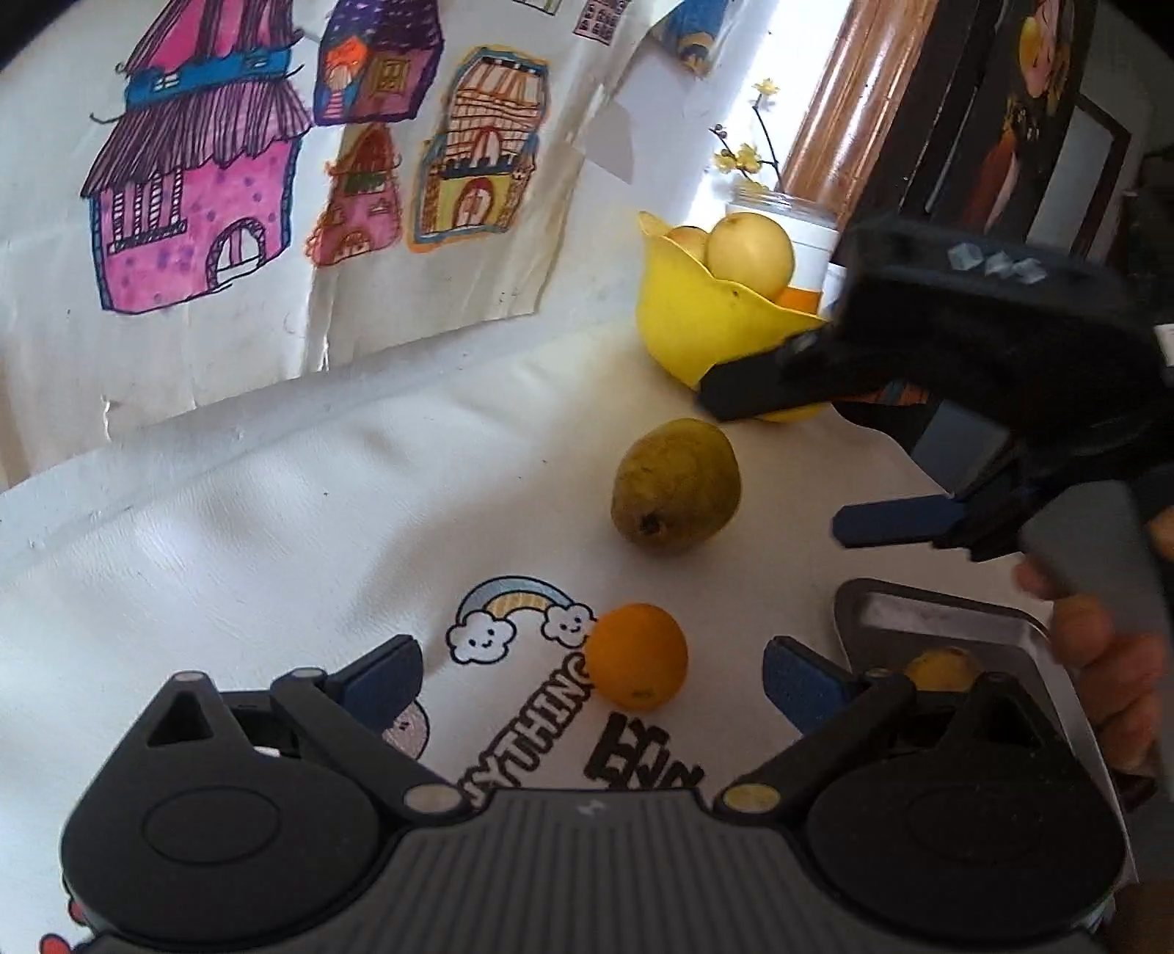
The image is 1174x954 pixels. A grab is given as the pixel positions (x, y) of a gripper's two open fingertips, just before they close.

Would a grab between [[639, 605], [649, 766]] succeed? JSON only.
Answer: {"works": true}

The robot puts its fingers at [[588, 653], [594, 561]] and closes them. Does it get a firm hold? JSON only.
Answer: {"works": false, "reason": "finger_hits_object"}

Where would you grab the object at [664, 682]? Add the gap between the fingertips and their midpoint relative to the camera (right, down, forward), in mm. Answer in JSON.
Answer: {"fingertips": [[556, 627], [693, 721]], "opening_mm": 56, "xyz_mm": [11, 54, 174]}

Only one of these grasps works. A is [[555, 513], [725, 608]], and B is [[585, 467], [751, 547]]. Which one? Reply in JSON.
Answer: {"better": "B", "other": "slips"}

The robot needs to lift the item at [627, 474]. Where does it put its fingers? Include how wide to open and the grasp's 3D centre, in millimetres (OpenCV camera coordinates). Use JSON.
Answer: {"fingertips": [[593, 463], [745, 546]], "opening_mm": 75, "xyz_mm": [33, -3, 233]}

